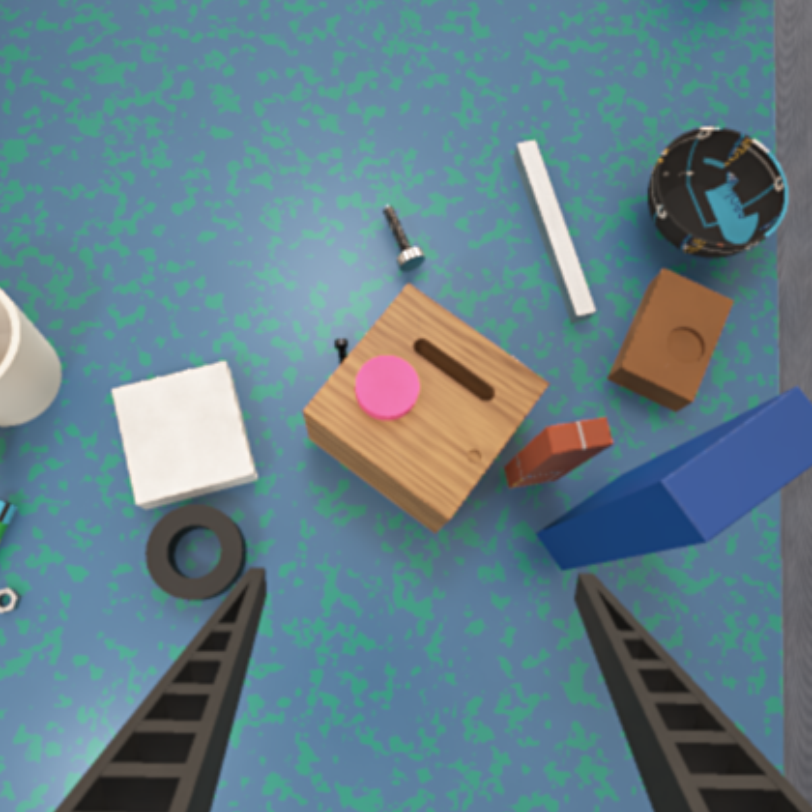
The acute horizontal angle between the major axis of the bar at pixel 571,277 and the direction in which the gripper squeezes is 74 deg.
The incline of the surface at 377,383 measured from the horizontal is 0 deg.
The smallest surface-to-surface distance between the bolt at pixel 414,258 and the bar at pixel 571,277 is 9 centimeters.
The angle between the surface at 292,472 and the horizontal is 0 deg.
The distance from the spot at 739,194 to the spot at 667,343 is 14 centimeters.
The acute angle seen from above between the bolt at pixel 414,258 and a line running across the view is 67 deg.
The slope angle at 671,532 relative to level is 90 deg.
